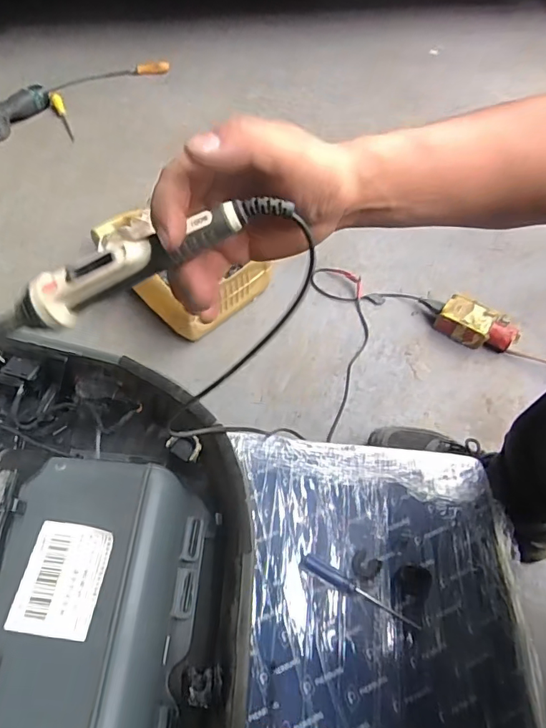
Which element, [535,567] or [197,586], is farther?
[535,567]

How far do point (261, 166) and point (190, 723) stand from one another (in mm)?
399

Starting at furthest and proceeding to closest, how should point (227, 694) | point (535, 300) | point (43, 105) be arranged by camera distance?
point (43, 105), point (535, 300), point (227, 694)

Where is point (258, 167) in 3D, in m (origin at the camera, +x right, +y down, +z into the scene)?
(-0.007, -0.096, 0.229)

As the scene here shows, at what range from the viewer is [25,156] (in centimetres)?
106.7

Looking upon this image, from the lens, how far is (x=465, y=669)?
0.40m

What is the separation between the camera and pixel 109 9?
150.7 cm

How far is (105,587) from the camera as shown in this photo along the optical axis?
339 millimetres

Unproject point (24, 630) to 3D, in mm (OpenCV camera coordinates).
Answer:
(-178, 192, 312)

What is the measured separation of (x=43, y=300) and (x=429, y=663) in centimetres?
42.4

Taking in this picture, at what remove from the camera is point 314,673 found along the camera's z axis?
1.275 feet

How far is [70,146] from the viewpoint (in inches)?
43.76

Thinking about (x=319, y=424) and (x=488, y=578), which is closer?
(x=488, y=578)

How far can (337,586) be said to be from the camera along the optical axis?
422mm

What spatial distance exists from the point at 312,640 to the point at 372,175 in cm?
38.1

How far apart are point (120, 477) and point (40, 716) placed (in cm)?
17.1

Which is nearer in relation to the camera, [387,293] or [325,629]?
[325,629]

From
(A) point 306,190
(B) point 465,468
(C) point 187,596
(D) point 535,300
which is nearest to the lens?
(A) point 306,190

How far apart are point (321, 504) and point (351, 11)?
1.79 meters

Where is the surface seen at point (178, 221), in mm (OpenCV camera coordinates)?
(-47, -70, 227)

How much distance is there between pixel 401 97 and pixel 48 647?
5.378 ft

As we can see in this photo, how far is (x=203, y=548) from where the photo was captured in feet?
1.37

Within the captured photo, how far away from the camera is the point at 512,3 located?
1.77 meters
